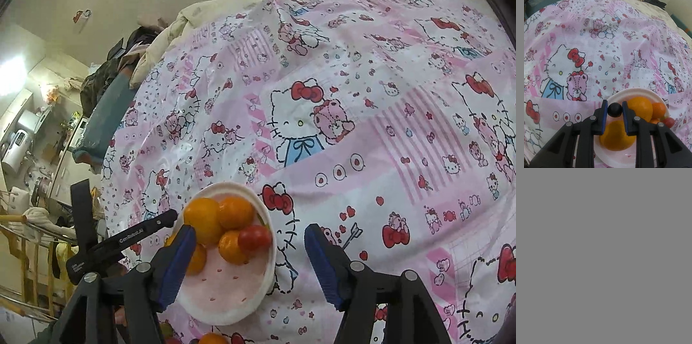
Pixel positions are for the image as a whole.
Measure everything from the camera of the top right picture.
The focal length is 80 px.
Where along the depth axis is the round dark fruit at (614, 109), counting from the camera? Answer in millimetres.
109 mm.
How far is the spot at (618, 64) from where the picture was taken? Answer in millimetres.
175 mm.
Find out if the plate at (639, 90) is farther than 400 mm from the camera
Nope.
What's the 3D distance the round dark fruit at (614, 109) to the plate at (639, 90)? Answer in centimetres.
8.6 cm.
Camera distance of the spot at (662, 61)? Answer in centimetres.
23.2 cm.
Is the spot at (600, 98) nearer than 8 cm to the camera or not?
Nope.
